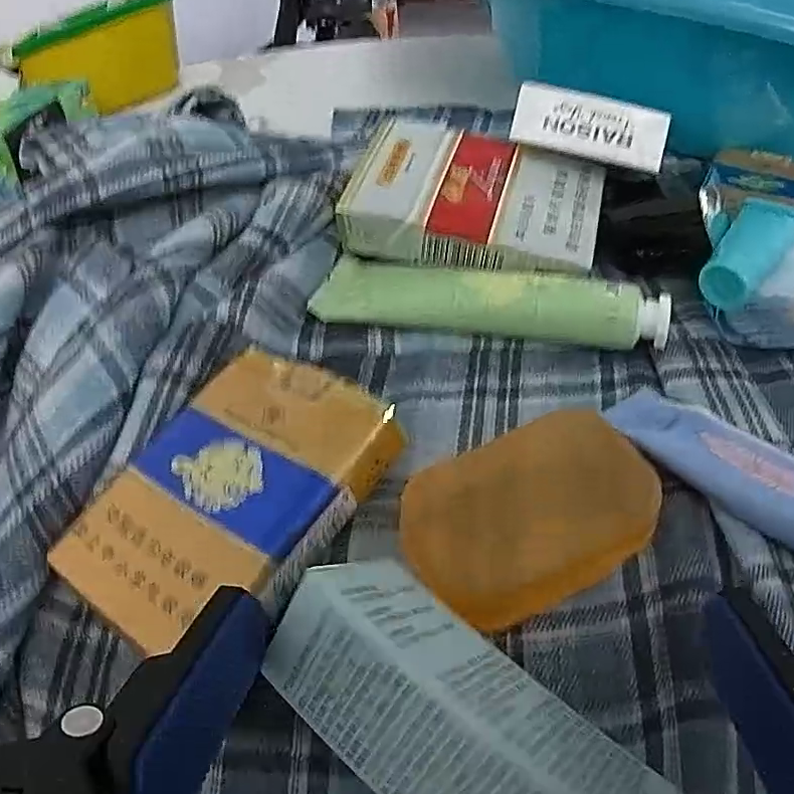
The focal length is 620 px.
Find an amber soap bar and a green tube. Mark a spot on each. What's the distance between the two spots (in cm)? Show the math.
Amber soap bar: at (532, 517), depth ~ 14.0 cm
Green tube: at (483, 302), depth ~ 19.5 cm
Difference across the image ~ 6.1 cm
Depth difference = 19.5 - 14.0 = 5.5 cm
Total distance = sqrt(difference across the image**2 + depth difference**2) = sqrt(6.1**2 + 5.5**2) = 8.2 cm
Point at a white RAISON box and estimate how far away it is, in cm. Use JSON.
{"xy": [589, 125], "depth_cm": 20.0}
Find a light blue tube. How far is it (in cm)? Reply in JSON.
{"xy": [785, 495], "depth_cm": 14.4}
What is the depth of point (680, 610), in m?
0.139
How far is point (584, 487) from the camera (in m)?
0.145
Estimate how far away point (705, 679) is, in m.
0.127
